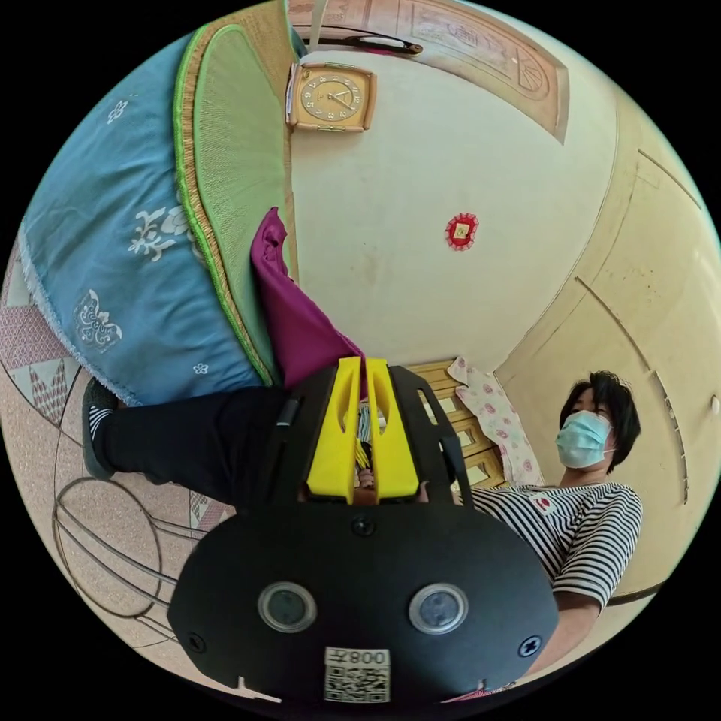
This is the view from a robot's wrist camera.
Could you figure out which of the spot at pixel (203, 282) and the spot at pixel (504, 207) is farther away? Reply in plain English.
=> Ranking the spot at pixel (203, 282) and the spot at pixel (504, 207) by depth, the farther comes out as the spot at pixel (504, 207).
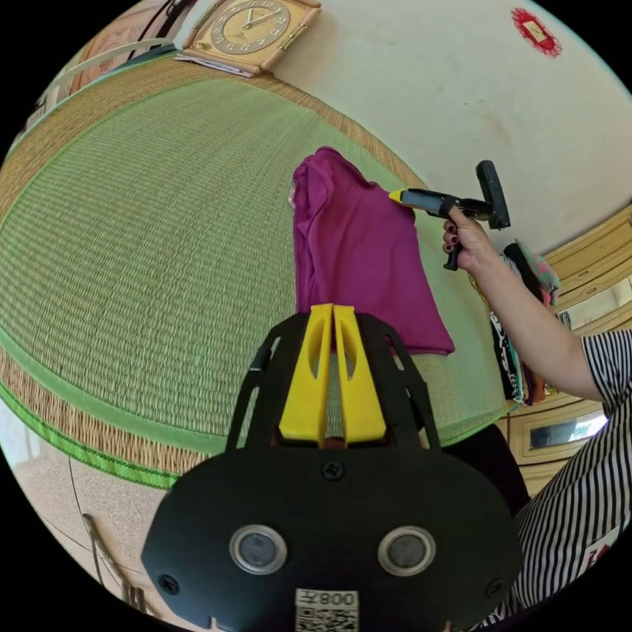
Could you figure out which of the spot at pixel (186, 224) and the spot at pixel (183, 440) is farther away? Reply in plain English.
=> Ranking the spot at pixel (186, 224) and the spot at pixel (183, 440) by depth, the farther comes out as the spot at pixel (186, 224).
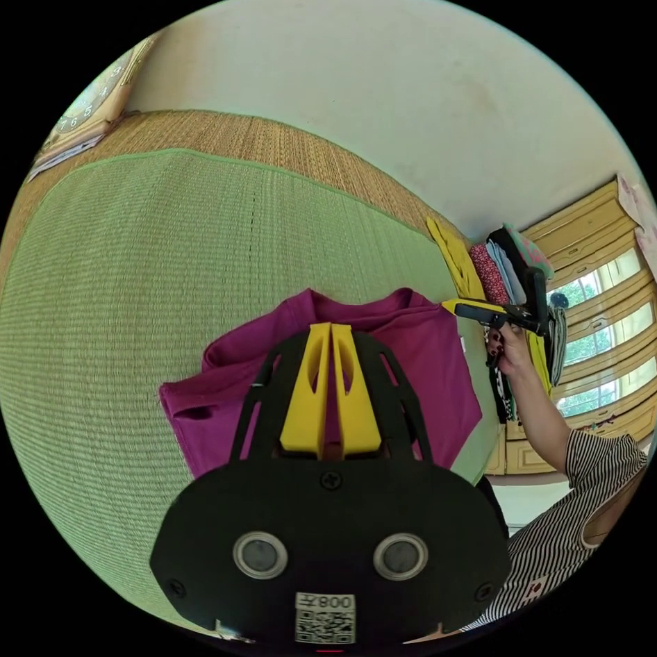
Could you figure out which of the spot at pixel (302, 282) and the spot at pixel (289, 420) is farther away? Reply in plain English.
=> Ranking the spot at pixel (302, 282) and the spot at pixel (289, 420) by depth, the farther comes out as the spot at pixel (302, 282).
